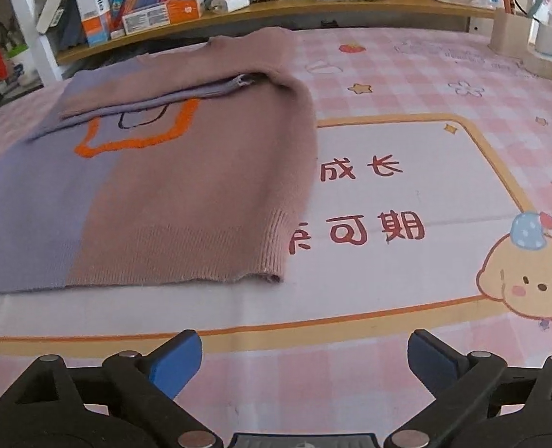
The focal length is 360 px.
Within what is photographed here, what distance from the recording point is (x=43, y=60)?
0.551 metres

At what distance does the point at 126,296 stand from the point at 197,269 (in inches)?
2.02

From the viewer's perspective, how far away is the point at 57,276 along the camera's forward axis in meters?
0.227

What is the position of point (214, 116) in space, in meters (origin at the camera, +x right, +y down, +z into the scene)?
(-0.060, -0.104, 0.340)

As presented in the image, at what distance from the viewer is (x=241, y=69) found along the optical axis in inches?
14.69

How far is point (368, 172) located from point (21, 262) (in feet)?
0.949

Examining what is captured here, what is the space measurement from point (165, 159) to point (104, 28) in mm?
469

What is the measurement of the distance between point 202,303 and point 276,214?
0.241 ft

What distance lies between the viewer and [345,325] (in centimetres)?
18.2

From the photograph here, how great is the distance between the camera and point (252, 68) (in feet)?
1.216

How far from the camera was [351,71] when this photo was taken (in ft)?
1.299

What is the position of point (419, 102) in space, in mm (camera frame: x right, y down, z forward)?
(143, -126, 334)

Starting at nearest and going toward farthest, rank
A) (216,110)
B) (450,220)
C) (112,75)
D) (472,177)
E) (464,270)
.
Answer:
1. (464,270)
2. (450,220)
3. (472,177)
4. (216,110)
5. (112,75)

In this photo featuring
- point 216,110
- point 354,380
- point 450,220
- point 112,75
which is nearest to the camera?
point 354,380

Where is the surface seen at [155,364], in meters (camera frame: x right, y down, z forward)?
(-0.034, 0.038, 0.092)

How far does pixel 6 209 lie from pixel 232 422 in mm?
315

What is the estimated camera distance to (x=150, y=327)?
0.642 feet

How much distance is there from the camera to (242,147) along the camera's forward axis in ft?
0.959

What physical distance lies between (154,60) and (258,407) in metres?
0.511

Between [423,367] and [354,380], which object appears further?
[354,380]

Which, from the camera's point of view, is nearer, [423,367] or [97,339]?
[423,367]

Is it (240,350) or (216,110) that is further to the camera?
(216,110)

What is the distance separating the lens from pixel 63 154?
1.125 ft
